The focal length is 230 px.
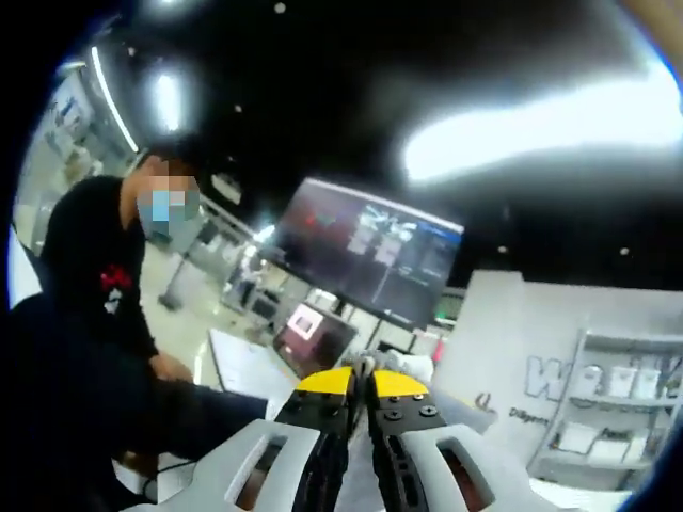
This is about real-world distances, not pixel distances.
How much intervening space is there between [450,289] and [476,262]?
40.49 inches

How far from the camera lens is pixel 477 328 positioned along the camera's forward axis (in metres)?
2.539

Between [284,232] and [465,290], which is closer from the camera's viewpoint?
[284,232]

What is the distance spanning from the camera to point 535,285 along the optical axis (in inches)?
88.82

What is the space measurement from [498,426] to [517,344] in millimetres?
1020

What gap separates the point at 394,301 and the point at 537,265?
2693mm

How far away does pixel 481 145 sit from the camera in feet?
3.888

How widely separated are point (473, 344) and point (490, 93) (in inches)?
105.72

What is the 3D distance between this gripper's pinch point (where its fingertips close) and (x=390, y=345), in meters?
4.321

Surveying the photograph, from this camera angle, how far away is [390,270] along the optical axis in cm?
64.0

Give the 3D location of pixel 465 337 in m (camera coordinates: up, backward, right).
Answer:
(-0.927, -2.578, 1.409)

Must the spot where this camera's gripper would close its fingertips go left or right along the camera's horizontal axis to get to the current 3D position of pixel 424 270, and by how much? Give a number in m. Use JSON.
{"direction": "right", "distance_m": 0.179}

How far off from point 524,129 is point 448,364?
2.658 metres

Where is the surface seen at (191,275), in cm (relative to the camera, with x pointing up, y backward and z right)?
(-17.5, -323.0, -292.4)

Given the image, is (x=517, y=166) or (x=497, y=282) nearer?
(x=517, y=166)

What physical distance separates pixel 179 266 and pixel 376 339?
4.102m

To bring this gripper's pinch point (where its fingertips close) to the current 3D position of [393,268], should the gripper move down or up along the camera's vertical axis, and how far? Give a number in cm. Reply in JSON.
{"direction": "up", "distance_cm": 4.8}

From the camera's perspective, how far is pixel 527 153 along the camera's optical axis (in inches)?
50.25

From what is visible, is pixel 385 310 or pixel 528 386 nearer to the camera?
pixel 385 310

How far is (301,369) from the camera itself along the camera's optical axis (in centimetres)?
59.6

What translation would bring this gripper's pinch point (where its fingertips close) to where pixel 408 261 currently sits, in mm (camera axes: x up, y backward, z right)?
(67, -509, 136)

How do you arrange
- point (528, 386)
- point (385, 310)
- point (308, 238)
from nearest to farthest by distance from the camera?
point (385, 310)
point (308, 238)
point (528, 386)

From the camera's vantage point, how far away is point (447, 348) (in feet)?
8.728

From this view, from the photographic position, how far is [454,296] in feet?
12.501

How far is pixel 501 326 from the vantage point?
233.6cm

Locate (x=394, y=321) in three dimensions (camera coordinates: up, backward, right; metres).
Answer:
(-0.150, -0.591, 0.101)

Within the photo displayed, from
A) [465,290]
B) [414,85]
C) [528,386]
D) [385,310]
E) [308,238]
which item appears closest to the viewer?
[385,310]
